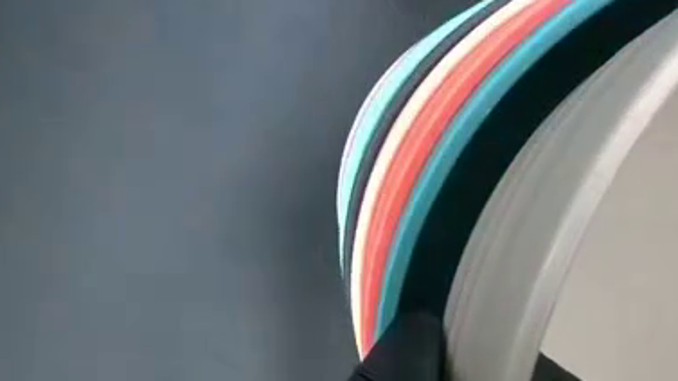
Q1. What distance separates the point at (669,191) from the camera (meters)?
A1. 0.115 m

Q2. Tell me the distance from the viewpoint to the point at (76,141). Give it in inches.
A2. 11.3 in

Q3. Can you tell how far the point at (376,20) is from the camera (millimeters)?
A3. 294 mm

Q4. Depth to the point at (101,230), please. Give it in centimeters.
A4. 28.9 cm

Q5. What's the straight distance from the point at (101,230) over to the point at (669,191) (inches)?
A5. 9.9 in

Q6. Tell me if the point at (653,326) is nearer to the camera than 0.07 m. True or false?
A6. False

